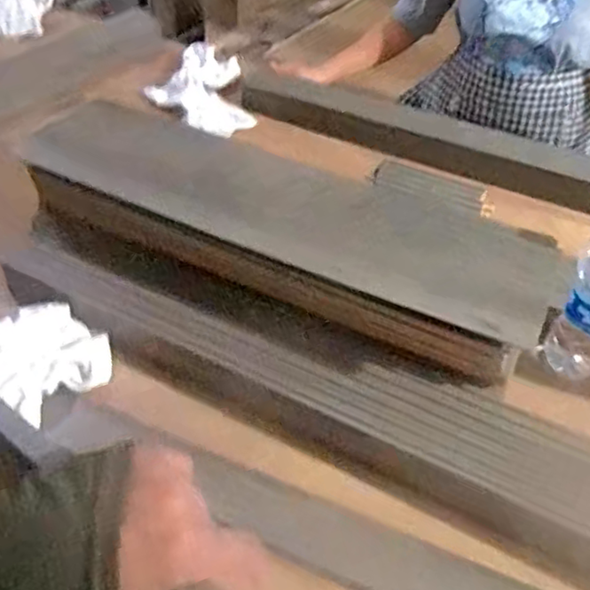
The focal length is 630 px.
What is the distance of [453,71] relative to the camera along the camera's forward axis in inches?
48.22

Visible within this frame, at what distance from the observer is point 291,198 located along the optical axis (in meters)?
0.77

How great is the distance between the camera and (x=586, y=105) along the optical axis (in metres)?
1.18

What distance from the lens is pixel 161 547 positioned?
0.31m

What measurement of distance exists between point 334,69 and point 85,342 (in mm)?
802

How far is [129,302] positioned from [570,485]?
0.52 metres

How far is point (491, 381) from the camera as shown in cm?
67.3

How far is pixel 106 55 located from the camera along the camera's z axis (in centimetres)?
134.6

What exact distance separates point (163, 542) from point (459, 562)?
0.41 meters

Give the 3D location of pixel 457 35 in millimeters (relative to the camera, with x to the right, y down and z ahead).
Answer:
(328, -524, 1234)

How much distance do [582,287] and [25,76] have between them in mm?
1058

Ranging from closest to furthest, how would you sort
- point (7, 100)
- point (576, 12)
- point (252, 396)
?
point (252, 396) < point (576, 12) < point (7, 100)

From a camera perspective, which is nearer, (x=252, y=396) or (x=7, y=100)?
(x=252, y=396)

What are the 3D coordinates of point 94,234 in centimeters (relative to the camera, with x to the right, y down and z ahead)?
(-25.8, -7.8, 81.4)

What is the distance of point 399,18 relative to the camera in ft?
4.11

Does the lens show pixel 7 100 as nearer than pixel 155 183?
No

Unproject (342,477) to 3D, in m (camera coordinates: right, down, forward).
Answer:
(0.050, 0.189, 0.679)

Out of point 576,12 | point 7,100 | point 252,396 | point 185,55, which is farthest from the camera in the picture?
point 185,55

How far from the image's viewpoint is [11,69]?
1193 mm

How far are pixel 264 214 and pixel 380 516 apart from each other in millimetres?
354

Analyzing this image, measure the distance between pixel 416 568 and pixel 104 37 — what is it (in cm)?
124.1

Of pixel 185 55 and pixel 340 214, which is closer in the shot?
pixel 340 214

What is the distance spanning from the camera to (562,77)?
1114mm
